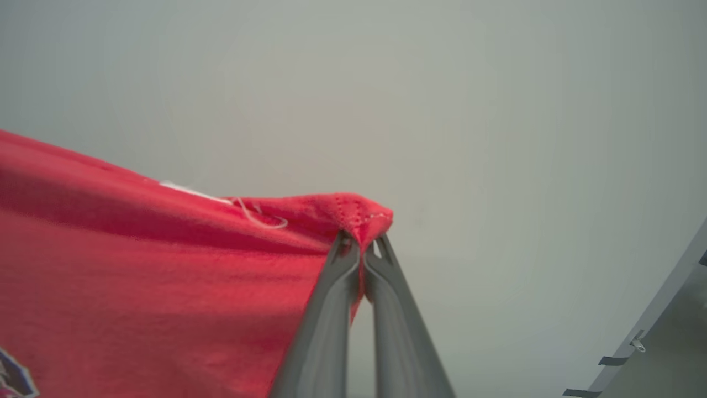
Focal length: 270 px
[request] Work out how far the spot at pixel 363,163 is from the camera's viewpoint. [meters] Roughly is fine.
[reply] 0.32 meters or so.
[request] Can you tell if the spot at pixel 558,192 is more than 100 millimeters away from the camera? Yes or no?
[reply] Yes
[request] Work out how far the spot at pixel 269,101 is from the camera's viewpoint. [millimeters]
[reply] Depth: 308 millimeters.
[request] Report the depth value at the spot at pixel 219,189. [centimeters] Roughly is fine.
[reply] That's 36 centimeters.
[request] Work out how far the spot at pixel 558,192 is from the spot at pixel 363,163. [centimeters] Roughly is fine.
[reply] 23 centimeters or so.
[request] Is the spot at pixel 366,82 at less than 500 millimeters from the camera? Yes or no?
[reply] Yes
